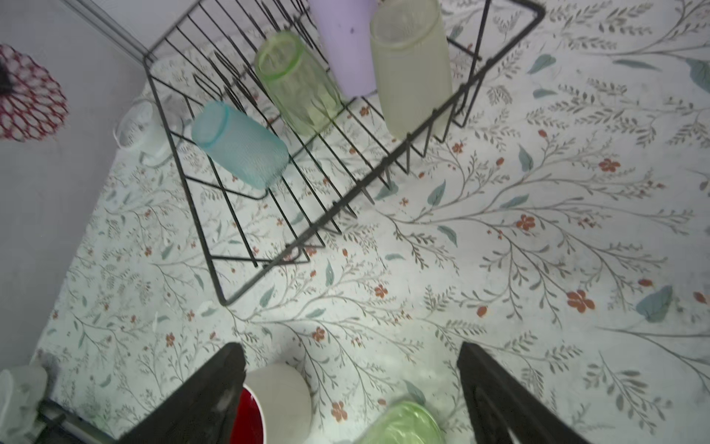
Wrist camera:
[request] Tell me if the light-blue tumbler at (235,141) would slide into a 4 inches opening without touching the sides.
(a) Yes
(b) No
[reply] a
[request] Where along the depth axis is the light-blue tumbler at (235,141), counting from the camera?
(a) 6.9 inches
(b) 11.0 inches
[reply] b
